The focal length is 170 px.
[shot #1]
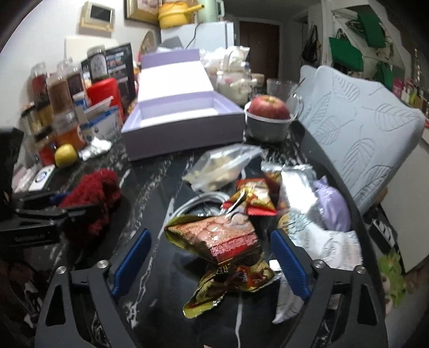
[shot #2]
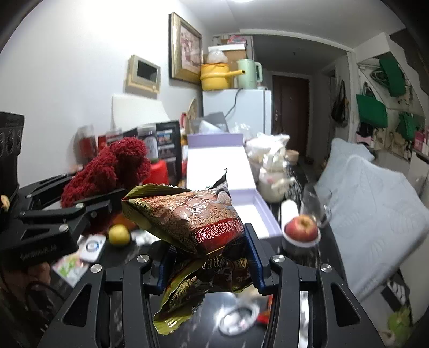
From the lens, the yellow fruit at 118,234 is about 14 inches away.
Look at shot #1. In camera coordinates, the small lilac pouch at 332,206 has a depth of 5 inches.
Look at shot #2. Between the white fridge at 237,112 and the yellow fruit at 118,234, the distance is 42 inches.
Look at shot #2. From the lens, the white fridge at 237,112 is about 43 inches away.
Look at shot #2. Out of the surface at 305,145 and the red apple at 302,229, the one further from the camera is the surface at 305,145.
